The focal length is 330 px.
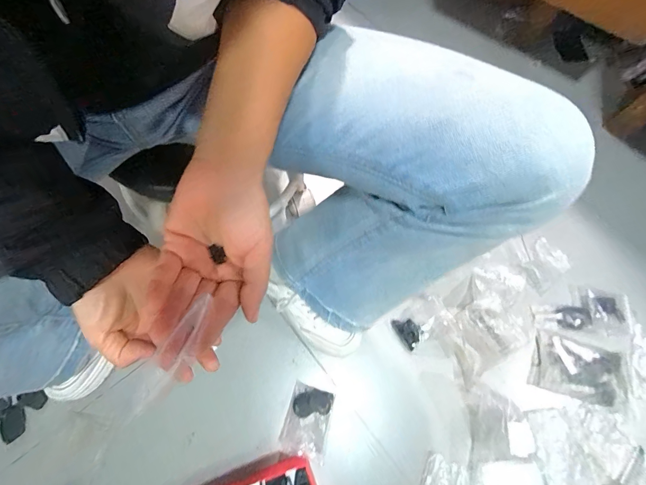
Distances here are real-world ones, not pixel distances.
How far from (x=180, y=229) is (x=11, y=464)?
56.4cm

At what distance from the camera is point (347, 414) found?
550 mm

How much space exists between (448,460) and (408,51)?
0.560 metres

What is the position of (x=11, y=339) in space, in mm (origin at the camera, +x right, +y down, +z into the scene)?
(-339, 105, 346)

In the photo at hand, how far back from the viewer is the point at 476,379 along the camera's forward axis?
1.841 feet

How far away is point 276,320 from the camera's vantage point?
23.22 inches

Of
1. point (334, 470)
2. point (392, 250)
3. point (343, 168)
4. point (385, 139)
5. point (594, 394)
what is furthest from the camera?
point (594, 394)

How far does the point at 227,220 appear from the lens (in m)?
0.218

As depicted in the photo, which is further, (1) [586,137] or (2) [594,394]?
(2) [594,394]

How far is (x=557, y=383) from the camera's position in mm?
576

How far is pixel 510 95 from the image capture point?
0.774ft

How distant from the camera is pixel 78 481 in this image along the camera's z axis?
0.486 metres

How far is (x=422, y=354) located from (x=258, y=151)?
481 mm

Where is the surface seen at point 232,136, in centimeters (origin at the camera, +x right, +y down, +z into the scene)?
(-6.3, -7.3, 22.2)

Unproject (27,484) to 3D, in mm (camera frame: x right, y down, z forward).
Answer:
(-430, 350, 476)

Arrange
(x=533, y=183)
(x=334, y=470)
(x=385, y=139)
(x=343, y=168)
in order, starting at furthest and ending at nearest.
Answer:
(x=334, y=470), (x=343, y=168), (x=385, y=139), (x=533, y=183)

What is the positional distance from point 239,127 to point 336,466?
507mm

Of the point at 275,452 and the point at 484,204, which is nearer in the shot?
the point at 484,204

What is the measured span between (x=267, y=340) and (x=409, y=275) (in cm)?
31.3

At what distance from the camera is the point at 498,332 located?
59.2 cm

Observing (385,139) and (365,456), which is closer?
(385,139)

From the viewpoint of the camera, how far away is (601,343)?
0.597m

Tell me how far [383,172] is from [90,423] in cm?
58.8
